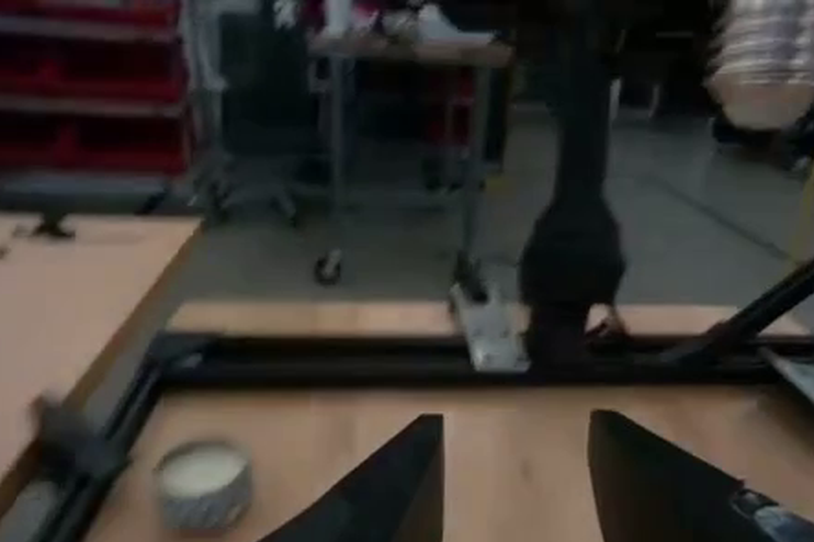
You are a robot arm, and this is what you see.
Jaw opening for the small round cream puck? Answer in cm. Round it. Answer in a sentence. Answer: The physical width of the small round cream puck comes out to 6 centimeters.
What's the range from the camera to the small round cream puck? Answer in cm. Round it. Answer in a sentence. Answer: The small round cream puck lies at roughly 44 centimeters from the camera.
